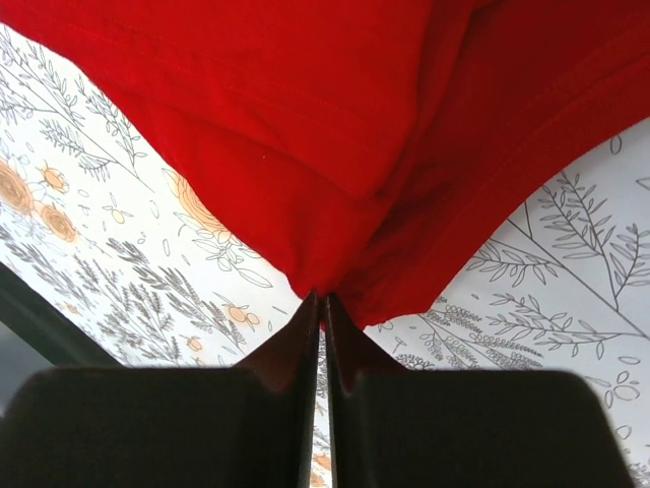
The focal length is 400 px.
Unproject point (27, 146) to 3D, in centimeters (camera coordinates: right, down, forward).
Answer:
(-17.3, -5.9, 23.0)

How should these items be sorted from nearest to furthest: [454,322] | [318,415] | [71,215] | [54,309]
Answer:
[318,415], [454,322], [71,215], [54,309]

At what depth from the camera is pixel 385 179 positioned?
0.13m

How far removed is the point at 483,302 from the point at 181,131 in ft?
0.45

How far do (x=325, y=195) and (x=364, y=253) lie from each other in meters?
0.03

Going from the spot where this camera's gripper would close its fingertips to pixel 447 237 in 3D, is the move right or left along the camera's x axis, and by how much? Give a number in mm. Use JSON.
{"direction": "right", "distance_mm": 44}

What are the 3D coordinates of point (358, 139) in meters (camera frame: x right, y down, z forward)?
(0.010, -0.034, 0.125)

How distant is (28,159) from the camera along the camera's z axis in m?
0.24

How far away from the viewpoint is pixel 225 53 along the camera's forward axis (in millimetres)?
128

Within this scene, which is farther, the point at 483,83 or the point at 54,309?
the point at 54,309

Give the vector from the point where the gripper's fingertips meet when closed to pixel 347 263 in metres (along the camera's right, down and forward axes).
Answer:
(0.010, -0.013, 0.002)

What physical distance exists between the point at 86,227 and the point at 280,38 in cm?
19.5

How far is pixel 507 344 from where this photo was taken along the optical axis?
166 millimetres

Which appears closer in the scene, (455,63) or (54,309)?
(455,63)

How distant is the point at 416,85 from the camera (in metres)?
0.11

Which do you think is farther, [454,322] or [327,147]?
[454,322]

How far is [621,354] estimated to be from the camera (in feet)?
0.48

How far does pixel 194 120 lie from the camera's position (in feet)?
0.49

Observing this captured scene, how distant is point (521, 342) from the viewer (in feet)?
0.53

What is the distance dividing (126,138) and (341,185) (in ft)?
0.40

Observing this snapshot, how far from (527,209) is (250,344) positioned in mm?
175

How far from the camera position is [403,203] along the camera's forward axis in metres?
0.14

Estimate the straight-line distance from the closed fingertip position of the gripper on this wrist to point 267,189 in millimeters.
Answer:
46

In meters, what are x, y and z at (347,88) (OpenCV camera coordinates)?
(0.007, -0.048, 0.120)

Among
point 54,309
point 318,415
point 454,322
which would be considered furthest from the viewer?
point 54,309

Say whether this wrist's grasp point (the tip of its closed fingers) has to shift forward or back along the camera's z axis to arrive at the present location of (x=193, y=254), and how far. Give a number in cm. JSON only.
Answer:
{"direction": "forward", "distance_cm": 7.1}

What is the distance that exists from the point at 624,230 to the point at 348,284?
94mm
